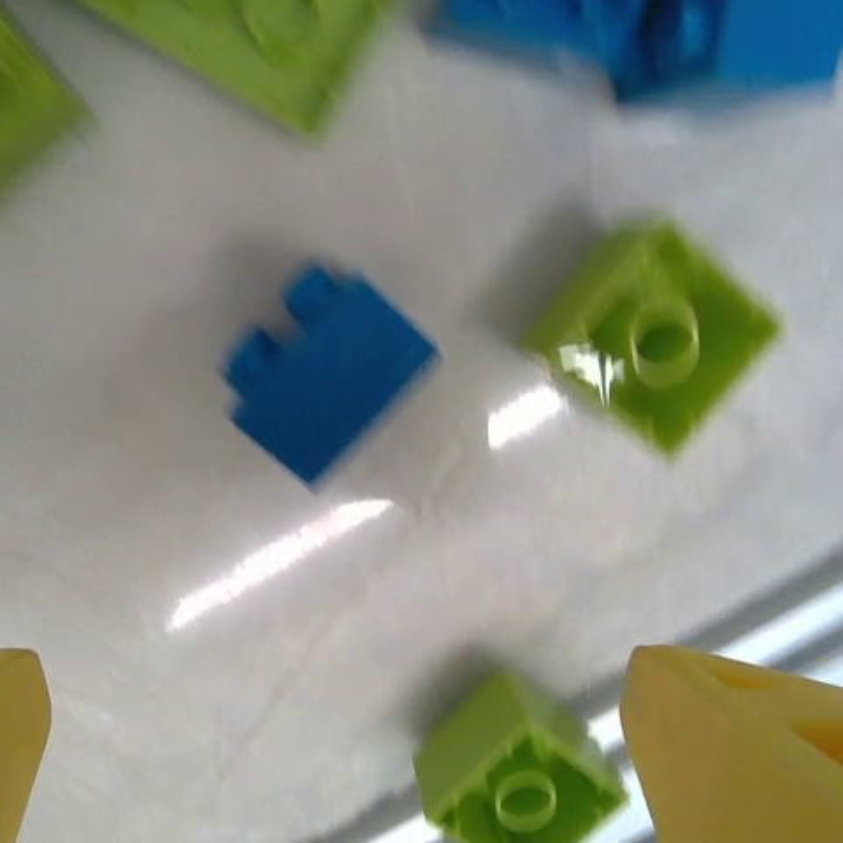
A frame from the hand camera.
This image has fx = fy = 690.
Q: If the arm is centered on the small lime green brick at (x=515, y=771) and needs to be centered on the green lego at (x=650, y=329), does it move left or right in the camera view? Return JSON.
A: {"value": "right"}
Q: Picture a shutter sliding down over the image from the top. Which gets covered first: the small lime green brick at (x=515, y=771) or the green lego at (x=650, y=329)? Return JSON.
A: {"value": "the green lego"}
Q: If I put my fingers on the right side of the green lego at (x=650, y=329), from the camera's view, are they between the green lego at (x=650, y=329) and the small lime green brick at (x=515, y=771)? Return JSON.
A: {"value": "no"}
